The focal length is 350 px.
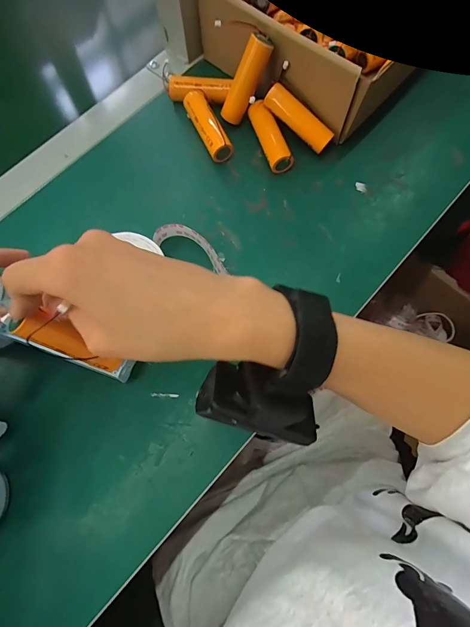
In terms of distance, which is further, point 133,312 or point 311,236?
point 311,236

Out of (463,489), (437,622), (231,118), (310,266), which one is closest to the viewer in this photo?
(437,622)

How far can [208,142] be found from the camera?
1.077 ft

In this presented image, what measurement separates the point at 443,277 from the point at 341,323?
663 mm

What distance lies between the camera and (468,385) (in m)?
0.200

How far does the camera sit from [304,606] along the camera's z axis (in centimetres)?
17.9

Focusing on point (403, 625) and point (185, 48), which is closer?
point (403, 625)

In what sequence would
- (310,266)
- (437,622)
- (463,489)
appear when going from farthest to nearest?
(310,266)
(463,489)
(437,622)

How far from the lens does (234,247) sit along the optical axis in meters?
0.312

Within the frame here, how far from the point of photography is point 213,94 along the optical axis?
13.50 inches

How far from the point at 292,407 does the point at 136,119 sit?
1.056 ft

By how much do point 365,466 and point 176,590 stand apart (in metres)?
0.234

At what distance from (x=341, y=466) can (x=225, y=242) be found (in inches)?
10.44

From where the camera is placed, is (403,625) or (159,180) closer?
(403,625)

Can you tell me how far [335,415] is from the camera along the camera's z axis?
432mm

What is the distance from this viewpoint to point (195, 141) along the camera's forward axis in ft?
1.132

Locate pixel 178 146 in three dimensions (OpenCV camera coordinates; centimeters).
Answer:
(-5.6, -16.5, 34.4)

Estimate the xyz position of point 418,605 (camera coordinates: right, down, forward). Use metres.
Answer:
(0.077, 0.122, 0.146)

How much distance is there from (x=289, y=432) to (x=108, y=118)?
380 mm

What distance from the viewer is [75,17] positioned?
0.601 meters

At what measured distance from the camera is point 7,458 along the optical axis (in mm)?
267

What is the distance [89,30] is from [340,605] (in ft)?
2.797

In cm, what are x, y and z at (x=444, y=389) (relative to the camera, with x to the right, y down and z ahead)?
(12.2, 4.4, 20.3)
